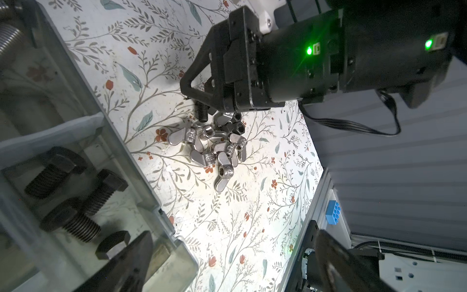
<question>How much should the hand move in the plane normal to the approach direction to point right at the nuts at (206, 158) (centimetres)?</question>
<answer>Left by 3.3 centimetres, then down by 2.3 centimetres.</answer>
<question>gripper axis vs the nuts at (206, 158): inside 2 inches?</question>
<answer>Yep.</answer>
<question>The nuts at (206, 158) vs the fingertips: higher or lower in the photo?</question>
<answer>Higher.</answer>
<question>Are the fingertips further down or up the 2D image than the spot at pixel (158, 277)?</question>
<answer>Up.</answer>
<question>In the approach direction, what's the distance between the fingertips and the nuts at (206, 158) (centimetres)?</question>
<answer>12.6 centimetres.</answer>
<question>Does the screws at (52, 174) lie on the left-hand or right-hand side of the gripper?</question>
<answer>Left.</answer>
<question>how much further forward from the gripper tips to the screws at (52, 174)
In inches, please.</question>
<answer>1.6 inches.</answer>
